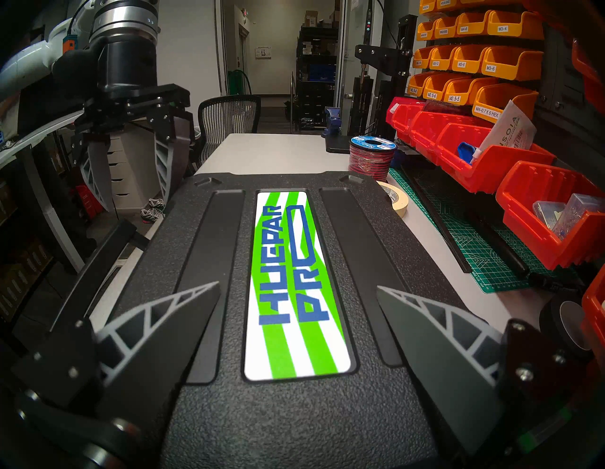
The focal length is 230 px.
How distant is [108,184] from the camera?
230 mm

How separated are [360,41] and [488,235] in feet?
6.274

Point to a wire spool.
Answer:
[371, 153]

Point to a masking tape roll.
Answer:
(394, 196)

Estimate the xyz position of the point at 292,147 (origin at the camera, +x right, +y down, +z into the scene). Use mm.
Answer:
(-18, -257, 683)

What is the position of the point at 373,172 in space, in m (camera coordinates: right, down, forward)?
(0.148, -0.119, 0.450)

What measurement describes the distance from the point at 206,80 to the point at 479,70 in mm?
2257

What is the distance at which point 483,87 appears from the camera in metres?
0.339

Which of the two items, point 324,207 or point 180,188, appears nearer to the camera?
point 324,207

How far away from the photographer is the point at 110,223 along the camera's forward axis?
1.821 m

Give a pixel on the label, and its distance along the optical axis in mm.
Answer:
[294, 284], 121 mm

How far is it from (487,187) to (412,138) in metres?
0.186

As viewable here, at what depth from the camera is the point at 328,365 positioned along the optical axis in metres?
0.086

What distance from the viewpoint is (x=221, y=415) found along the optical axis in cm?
6.6

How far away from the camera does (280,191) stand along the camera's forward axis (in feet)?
0.659

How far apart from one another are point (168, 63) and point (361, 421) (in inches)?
104.41

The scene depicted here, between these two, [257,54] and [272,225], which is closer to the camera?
[272,225]

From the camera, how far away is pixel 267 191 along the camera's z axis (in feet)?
0.657

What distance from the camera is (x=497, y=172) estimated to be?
0.262m
